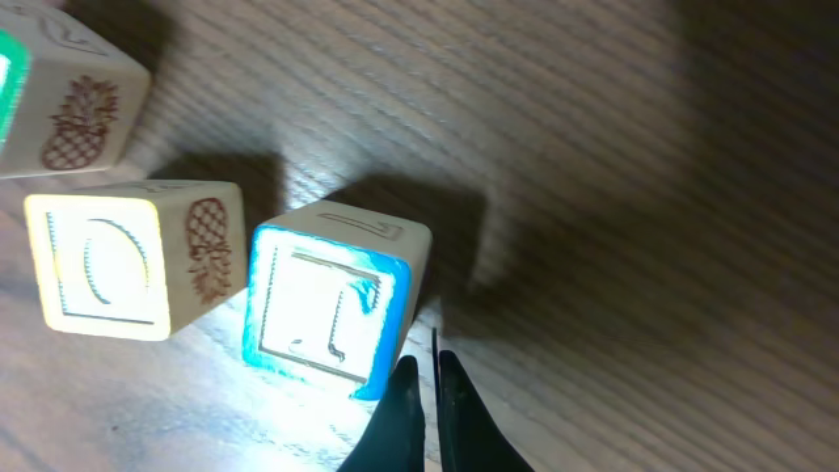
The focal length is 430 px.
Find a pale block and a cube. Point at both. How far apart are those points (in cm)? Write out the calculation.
Pale block: at (338, 255), depth ≈ 7.8 cm
Cube: at (74, 85), depth ≈ 8.8 cm
Gap in the image plane ≈ 6.7 cm
Depth gap = 8.8 - 7.8 = 1.0 cm
Total distance = √(gap in the image plane² + depth gap²) = √(6.7² + 1.0²) = 6.8 cm
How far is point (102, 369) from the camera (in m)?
0.128
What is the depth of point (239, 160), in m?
0.107
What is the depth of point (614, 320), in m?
0.100
